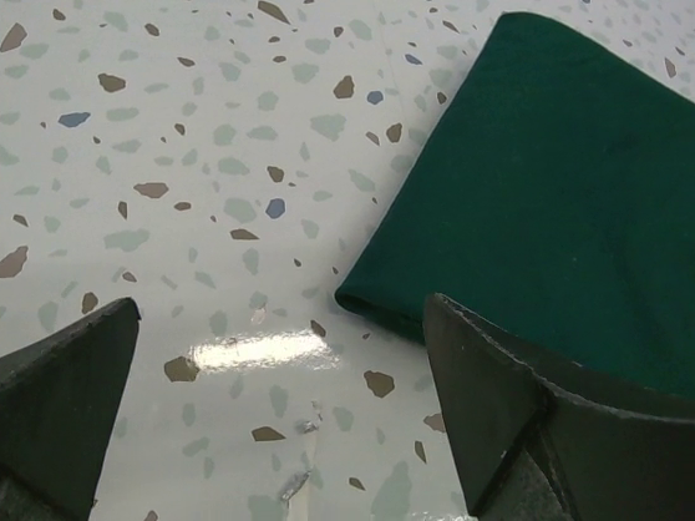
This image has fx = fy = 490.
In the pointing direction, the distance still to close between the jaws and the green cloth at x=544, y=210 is 121 millimetres.
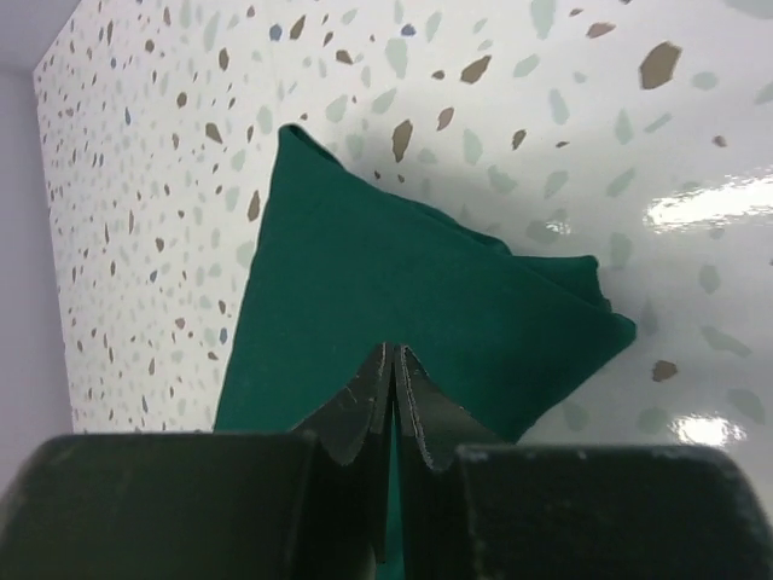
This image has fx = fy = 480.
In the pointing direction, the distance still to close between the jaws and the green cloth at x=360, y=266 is 76 millimetres.
